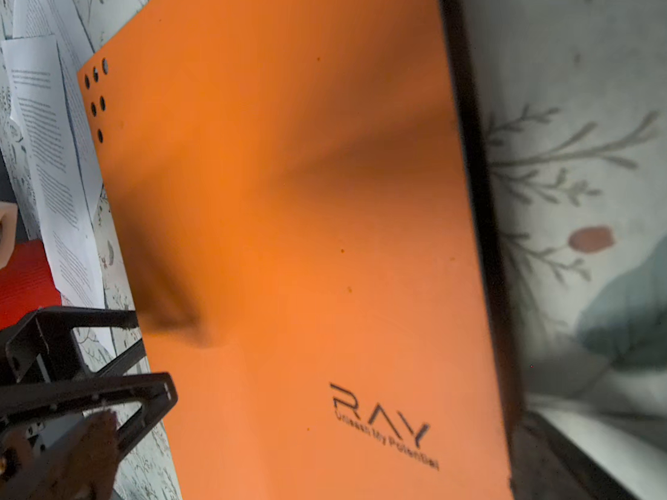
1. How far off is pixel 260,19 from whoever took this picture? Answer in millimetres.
Its depth is about 126 mm.
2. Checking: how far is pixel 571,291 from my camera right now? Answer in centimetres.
Depth: 10 cm.
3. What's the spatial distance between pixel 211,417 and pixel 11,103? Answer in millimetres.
Approximately 498 mm.
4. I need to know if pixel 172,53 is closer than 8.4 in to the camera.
yes
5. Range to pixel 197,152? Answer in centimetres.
Roughly 17 cm.
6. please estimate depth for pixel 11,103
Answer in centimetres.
Somewhere near 49 cm.
